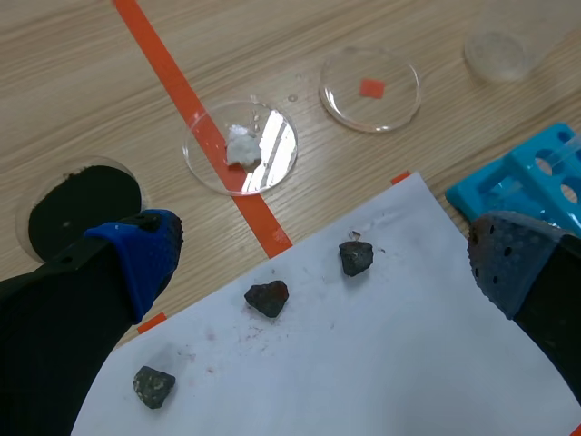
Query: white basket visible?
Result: no
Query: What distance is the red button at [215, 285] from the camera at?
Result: I don't see a red button.
